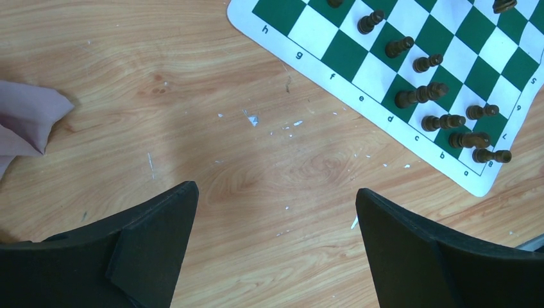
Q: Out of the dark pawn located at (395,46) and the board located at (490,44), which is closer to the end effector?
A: dark pawn
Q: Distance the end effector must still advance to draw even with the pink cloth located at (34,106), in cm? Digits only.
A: 6.7
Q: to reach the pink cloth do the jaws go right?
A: no
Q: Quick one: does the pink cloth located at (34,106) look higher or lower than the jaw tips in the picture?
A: higher
